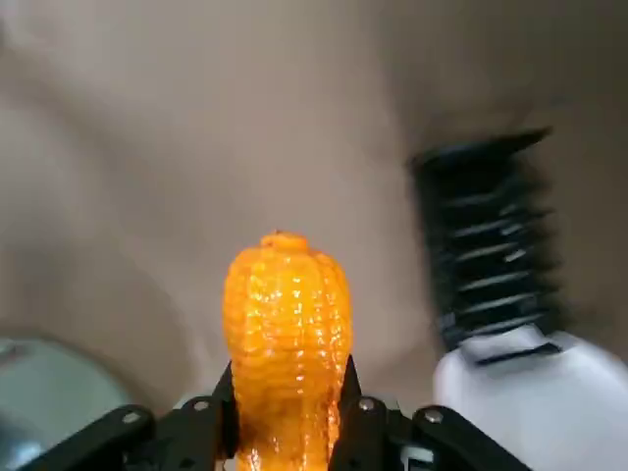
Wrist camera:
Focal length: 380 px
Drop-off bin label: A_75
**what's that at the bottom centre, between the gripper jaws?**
It's a shiny orange corn cob.

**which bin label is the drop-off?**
The drop-off bin label is A_75.

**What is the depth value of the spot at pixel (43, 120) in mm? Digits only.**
398

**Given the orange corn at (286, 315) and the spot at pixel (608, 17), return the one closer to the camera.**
orange corn at (286, 315)

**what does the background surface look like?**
It's a plain beige-brown surface with soft shadows on it.

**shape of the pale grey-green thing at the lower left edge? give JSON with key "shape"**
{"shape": "round"}

